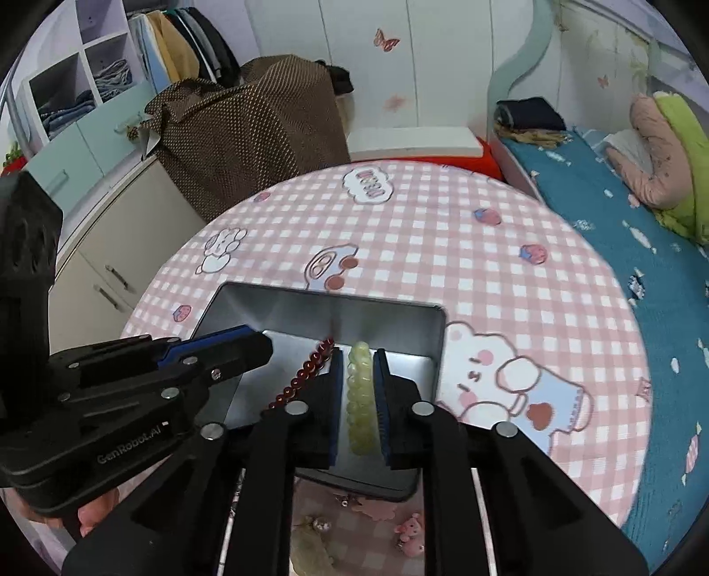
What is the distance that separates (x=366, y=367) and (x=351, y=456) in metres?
0.073

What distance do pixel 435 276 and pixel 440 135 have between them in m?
1.196

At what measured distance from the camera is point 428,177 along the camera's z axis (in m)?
0.324

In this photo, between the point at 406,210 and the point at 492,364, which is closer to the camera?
the point at 492,364

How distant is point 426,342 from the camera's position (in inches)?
6.46

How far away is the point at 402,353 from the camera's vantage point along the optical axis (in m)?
0.186

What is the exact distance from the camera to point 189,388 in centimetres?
7.9

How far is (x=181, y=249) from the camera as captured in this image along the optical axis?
336 millimetres

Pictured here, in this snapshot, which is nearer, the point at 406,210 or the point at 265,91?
the point at 406,210

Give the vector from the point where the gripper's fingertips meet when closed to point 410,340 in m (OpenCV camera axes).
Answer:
(0.034, -0.004, 0.037)

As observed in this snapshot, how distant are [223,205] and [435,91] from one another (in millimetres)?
1117

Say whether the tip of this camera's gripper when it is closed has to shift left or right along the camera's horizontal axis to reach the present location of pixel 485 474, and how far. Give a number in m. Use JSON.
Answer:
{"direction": "right", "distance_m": 0.036}

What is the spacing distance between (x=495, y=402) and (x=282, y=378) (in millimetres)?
153

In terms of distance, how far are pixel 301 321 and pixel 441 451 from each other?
0.469 feet

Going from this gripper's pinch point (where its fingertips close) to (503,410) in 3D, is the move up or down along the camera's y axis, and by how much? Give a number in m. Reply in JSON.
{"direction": "down", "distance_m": 0.044}

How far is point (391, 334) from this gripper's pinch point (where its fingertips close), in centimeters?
4.5

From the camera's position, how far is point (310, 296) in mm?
153

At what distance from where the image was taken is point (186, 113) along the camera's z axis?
590 millimetres

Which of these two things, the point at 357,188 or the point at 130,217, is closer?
the point at 357,188

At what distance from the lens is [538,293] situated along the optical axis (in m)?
0.196

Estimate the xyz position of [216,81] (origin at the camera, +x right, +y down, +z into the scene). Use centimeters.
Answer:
(-61.4, -92.3, 84.0)

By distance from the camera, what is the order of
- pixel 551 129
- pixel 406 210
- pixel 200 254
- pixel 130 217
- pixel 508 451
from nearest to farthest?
pixel 508 451 < pixel 406 210 < pixel 200 254 < pixel 130 217 < pixel 551 129

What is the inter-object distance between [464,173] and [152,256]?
35.22 inches

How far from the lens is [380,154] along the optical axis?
1.117 meters

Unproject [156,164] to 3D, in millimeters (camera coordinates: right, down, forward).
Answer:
(-671, -421, 676)

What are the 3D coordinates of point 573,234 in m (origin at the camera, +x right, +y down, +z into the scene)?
(0.240, -0.059, 0.225)

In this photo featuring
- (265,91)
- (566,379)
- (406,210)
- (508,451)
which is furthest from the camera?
(265,91)
